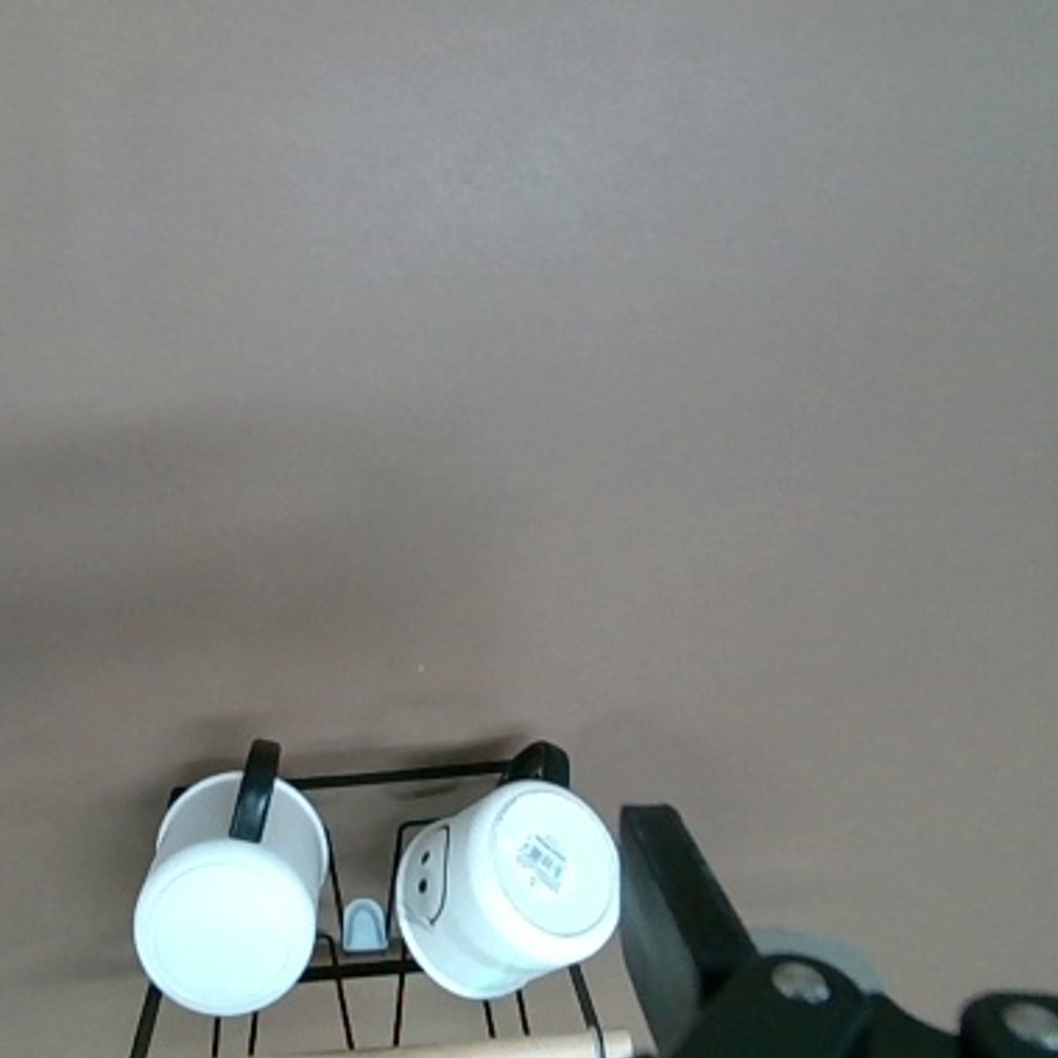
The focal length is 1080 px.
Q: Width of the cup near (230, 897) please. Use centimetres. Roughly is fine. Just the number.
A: 8
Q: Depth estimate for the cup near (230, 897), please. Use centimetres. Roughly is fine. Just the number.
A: 52
